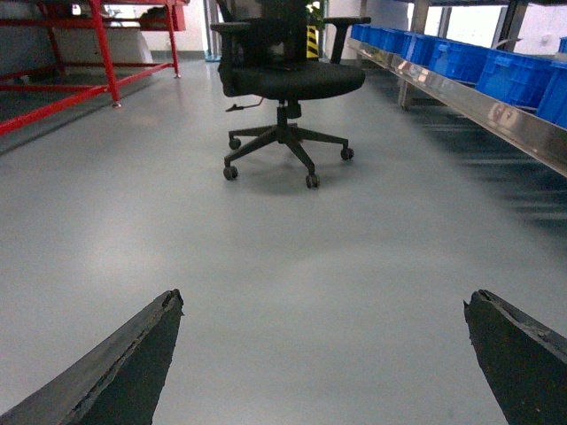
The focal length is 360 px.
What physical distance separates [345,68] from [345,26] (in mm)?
186

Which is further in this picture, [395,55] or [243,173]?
[395,55]

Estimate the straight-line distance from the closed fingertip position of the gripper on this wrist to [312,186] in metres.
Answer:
1.383

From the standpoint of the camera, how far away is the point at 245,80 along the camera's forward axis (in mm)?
1322

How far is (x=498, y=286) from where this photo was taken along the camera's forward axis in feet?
3.173

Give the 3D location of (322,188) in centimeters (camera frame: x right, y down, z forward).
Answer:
(13.1, -13.3, 147.0)

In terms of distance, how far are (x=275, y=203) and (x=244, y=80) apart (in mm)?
483

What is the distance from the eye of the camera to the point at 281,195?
4.652 ft

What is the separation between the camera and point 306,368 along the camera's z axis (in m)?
0.744

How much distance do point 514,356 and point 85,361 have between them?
0.094 metres

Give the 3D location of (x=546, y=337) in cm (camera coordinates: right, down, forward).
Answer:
(5.5, 2.5, 7.6)

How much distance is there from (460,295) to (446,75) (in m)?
1.132

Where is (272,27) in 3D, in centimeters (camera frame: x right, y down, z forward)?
(-8.4, -85.2, 155.0)

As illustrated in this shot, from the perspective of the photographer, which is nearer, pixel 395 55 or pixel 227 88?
pixel 227 88

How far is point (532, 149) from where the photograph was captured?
1051mm

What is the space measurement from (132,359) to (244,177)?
1.504 metres

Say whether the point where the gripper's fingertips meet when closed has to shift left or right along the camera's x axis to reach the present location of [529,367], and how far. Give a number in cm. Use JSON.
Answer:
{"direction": "right", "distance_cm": 4.2}

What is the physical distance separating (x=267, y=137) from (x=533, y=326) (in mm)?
1564

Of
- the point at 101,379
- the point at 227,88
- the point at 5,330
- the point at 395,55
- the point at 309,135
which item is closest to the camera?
the point at 101,379

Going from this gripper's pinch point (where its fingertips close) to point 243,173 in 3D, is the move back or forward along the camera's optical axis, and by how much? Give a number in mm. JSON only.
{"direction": "forward", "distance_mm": 1492}

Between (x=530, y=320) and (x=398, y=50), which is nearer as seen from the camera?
(x=530, y=320)

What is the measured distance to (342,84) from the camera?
1.372 m

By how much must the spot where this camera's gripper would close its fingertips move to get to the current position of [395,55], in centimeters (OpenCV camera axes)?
(67.1, -110.3, 219.2)

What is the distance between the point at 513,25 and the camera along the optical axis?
2242 mm

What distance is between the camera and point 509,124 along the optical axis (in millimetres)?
1149

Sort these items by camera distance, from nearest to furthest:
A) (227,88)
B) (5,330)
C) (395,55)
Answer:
(5,330) < (227,88) < (395,55)

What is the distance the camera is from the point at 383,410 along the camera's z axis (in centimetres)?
66.6
